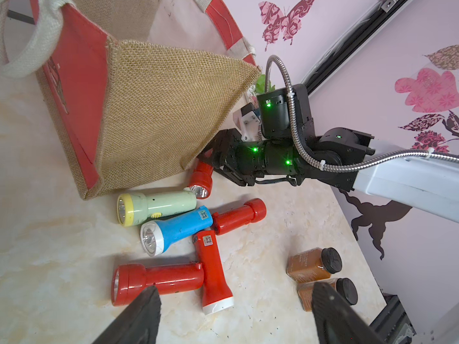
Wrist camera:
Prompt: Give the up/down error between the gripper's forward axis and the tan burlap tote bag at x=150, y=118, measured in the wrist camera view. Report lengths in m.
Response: up: 0.032 meters

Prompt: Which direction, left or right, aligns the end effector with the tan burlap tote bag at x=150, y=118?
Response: left

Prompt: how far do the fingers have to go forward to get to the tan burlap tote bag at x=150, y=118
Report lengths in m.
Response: 0.186 meters

